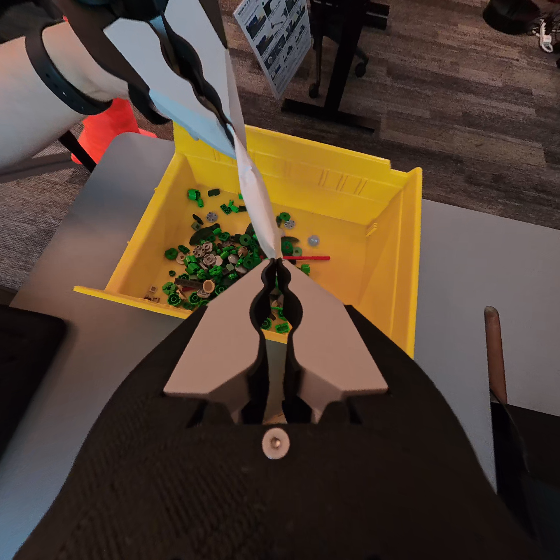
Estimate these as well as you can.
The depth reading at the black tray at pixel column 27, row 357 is 245 mm.
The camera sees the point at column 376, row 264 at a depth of 287 mm.
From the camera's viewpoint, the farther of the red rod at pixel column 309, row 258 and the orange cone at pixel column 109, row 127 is the orange cone.
